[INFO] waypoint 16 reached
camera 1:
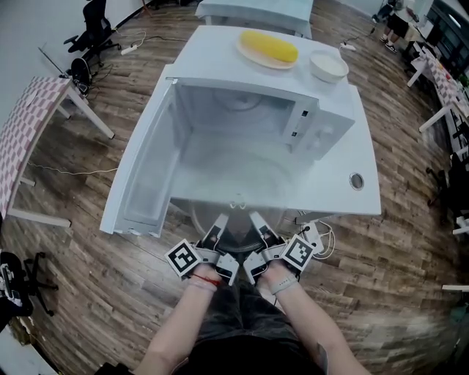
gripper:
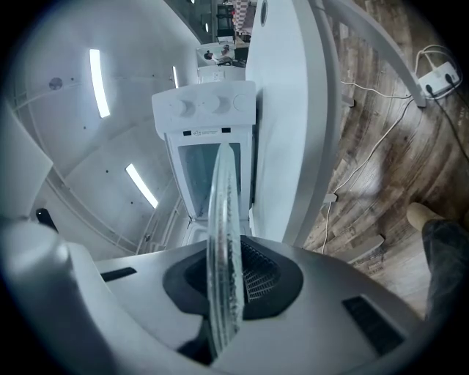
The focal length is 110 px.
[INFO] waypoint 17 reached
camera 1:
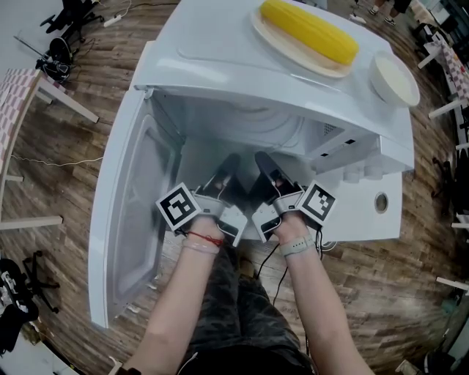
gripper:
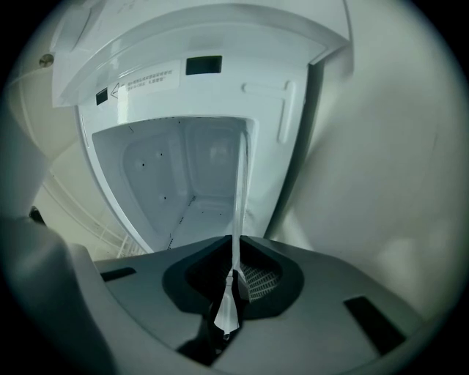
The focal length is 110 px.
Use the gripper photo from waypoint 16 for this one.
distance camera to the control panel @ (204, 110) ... 209 mm.
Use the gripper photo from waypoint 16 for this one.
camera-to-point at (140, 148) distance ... 2554 mm.
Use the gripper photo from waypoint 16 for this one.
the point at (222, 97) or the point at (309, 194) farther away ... The point at (222, 97).
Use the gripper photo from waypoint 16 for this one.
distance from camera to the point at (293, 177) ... 109 mm.
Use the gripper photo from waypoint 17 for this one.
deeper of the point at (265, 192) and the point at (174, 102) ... The point at (265, 192).
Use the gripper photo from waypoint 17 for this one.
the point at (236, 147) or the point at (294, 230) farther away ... The point at (236, 147).
